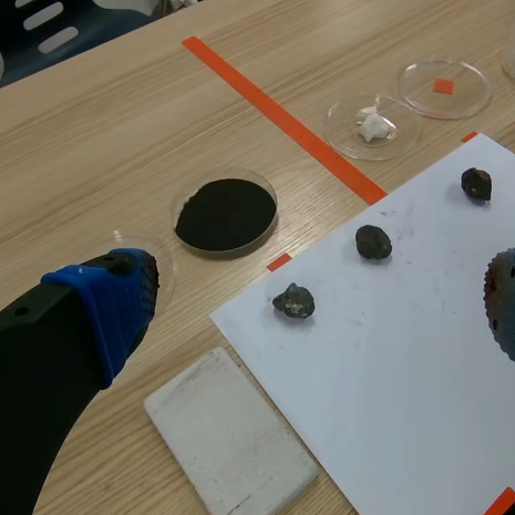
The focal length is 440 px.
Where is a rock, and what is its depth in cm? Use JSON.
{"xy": [297, 304], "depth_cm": 30.0}
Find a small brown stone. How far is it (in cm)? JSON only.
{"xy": [476, 183], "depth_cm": 34.7}
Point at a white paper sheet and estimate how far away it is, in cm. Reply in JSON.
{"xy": [395, 384], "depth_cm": 28.0}
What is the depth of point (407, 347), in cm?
29.4
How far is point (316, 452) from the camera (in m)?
0.261
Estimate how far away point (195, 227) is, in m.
0.357
